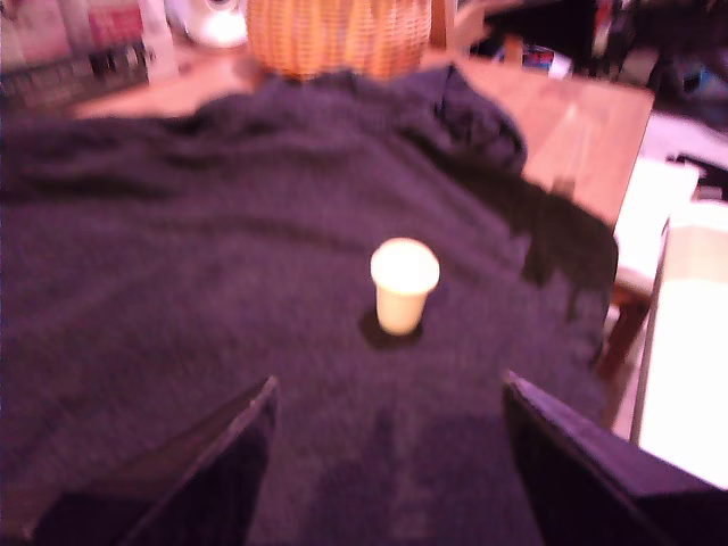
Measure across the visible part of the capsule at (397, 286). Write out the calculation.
True span: about 3.1 cm
Edges: (375, 286), (435, 286)
Apparent span = 435 - 375 = 60 px
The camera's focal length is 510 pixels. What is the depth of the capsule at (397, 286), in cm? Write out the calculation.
Depth = focal length * true span / apparent span = 510 * 3.1 / 60 = 26.4 cm
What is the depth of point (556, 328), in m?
0.297
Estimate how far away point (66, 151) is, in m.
0.399
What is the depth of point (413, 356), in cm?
27.4
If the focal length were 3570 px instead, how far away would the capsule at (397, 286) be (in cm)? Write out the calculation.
Depth = focal length * true span / apparent span = 3570 * 3.1 / 60 = 184.4 cm
